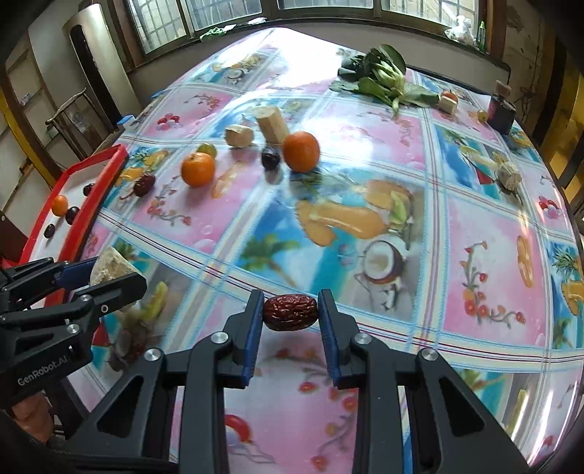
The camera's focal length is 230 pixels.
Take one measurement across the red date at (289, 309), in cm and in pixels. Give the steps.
True size ≈ 2.0 cm
Endpoints: (289, 293), (291, 331)
Size in pixels = √((291 − 289)² + (331 − 293)²) = 38 px
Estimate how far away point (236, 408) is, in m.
0.10
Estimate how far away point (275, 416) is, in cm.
10.1
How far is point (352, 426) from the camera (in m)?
0.09
